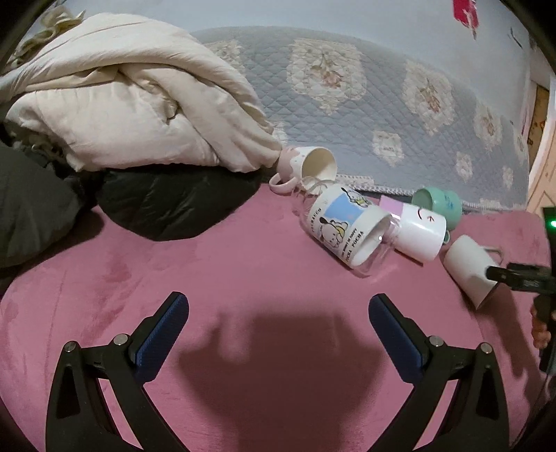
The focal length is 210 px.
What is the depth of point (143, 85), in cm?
18.4
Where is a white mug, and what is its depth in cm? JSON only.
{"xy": [298, 163], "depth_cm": 32.9}
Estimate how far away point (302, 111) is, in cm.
43.2
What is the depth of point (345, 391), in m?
0.139
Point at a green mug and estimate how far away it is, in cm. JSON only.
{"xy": [431, 198], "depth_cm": 31.7}
